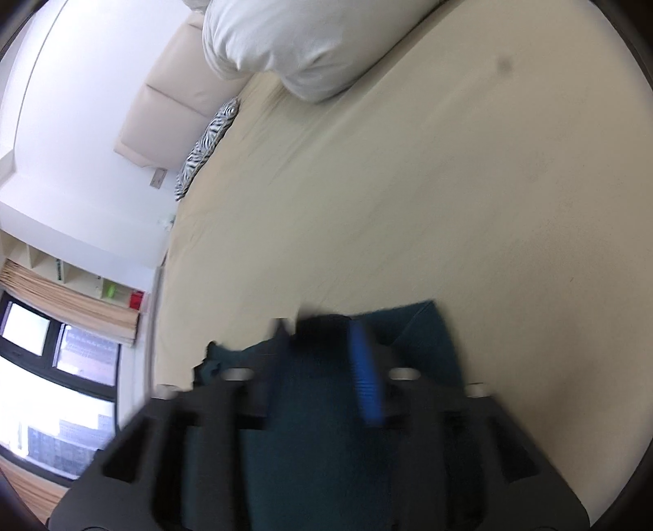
Question: Which is at less depth: pixel (511, 297) or pixel (320, 246)?
Answer: Pixel (511, 297).

Question: Which is closer: pixel (302, 382), pixel (345, 192)?
Answer: Pixel (302, 382).

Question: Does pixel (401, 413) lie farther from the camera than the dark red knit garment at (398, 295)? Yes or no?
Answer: Not in view.

